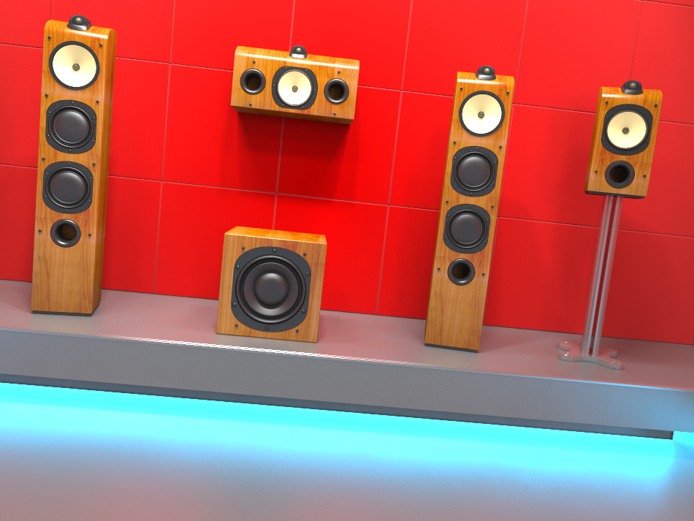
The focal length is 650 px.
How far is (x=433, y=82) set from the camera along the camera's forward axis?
283cm

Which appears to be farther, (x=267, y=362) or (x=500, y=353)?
(x=500, y=353)

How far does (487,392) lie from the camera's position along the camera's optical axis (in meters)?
2.19

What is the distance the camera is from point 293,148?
9.29 ft

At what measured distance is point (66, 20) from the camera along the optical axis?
272 cm

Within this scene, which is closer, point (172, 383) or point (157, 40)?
point (172, 383)

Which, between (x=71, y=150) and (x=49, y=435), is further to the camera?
(x=71, y=150)

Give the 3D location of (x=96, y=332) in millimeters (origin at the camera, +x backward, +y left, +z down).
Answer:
(-2149, 831, 238)

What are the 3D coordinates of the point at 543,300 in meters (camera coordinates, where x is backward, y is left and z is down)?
(-2.97, -0.90, 0.18)

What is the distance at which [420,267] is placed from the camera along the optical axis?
115 inches

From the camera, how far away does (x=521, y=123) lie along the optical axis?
2.87 m

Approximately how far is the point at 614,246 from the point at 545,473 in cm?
91

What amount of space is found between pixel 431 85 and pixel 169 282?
1.44 metres

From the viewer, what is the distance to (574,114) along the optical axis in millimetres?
2875

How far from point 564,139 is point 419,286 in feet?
3.00

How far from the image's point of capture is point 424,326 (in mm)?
2812

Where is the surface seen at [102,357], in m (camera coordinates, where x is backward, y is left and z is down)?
(-2.10, 0.79, 0.32)

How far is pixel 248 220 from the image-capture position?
2857 mm

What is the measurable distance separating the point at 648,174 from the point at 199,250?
6.03ft

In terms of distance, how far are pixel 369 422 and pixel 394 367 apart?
263 mm

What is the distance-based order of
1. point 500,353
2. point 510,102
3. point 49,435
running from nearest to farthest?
point 49,435, point 510,102, point 500,353

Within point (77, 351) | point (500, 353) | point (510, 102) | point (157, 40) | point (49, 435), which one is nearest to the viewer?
point (49, 435)

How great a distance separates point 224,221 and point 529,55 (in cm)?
152
